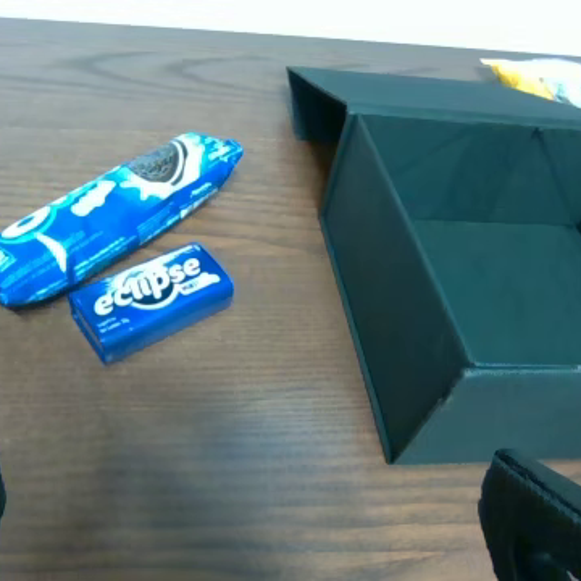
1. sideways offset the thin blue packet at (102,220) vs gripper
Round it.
7 cm to the left, roughly.
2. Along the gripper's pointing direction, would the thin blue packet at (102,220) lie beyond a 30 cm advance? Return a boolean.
False
